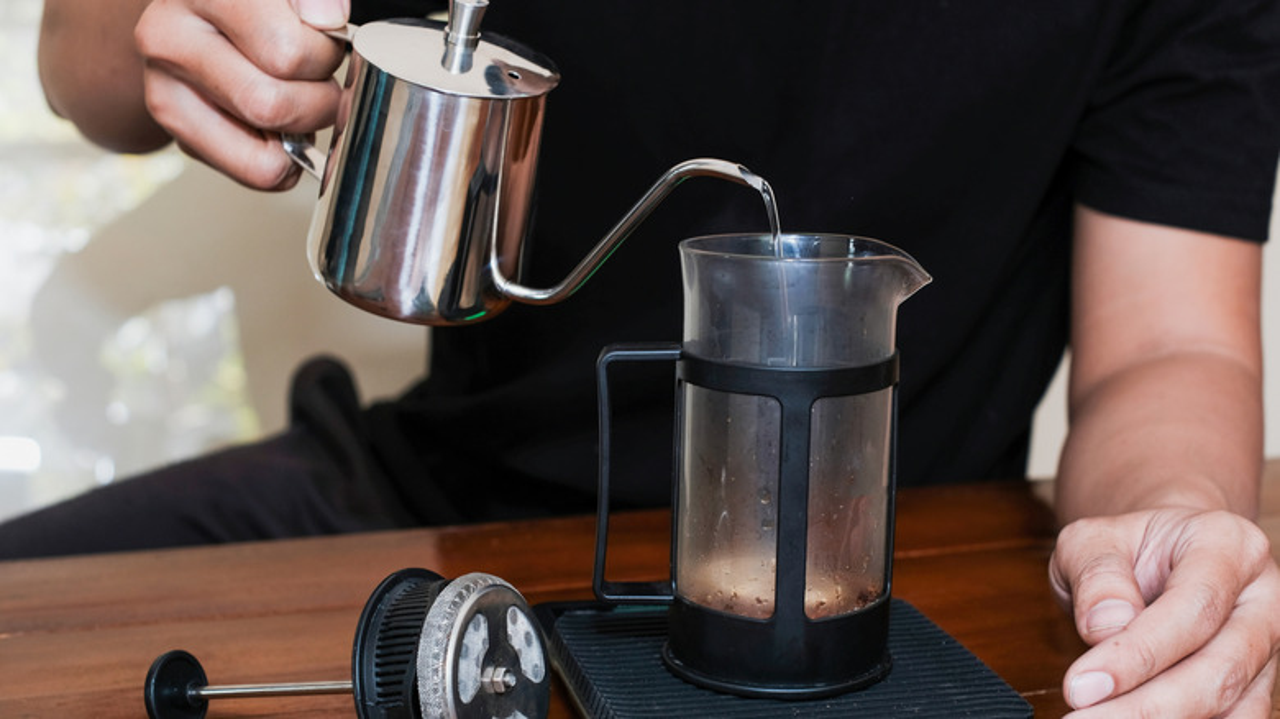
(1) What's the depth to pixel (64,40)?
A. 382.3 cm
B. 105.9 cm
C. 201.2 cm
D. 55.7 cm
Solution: B
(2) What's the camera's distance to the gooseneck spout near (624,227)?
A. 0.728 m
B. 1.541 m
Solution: A
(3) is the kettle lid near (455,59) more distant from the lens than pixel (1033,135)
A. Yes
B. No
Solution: B
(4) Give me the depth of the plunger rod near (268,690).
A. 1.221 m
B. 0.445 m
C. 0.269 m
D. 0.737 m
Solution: D
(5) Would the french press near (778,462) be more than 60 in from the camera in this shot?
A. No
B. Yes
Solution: A
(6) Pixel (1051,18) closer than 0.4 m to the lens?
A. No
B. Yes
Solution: A
